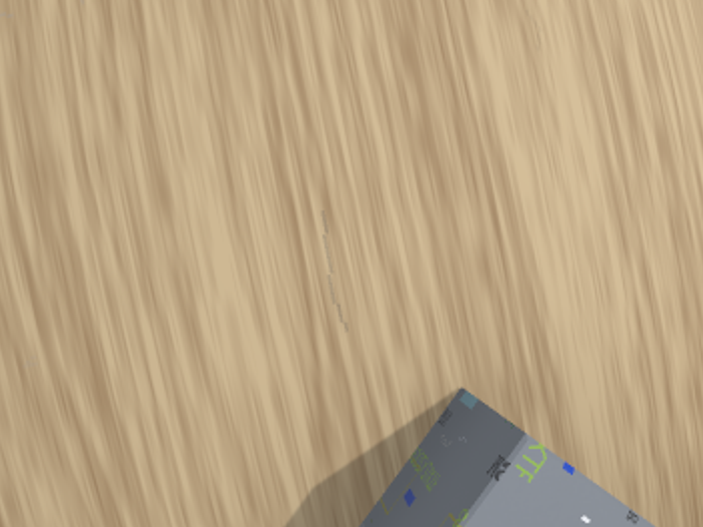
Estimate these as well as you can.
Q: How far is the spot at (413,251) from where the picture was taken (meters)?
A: around 0.20 meters
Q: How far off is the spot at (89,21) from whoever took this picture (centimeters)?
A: around 19 centimeters
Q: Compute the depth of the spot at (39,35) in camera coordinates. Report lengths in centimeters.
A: around 19 centimeters
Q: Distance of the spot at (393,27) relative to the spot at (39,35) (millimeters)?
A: around 83 millimeters
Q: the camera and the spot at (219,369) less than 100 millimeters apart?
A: no
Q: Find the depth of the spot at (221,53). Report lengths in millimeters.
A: around 196 millimeters
